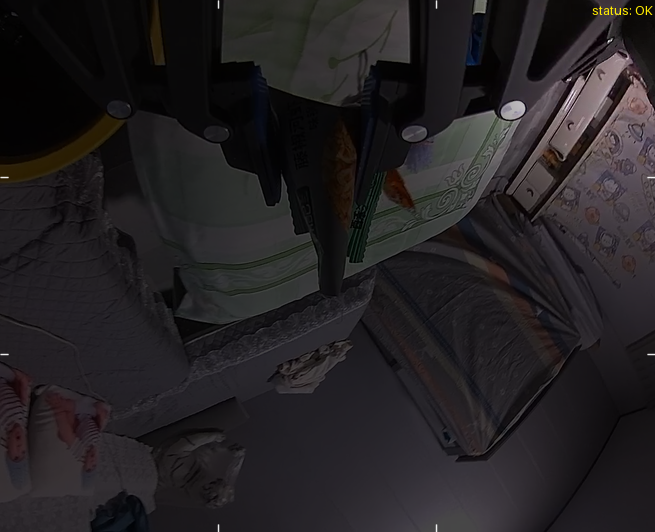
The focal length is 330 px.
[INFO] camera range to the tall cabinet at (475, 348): 2.0 metres
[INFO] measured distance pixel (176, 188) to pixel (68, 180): 0.3 metres
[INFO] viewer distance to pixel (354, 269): 0.8 metres
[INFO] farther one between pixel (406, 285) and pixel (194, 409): pixel (406, 285)
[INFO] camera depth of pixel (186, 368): 1.2 metres
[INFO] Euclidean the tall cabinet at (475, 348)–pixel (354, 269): 1.7 metres
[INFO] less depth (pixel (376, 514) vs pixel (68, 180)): pixel (68, 180)
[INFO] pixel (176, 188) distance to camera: 0.4 metres
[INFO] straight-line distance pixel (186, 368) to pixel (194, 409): 0.6 metres
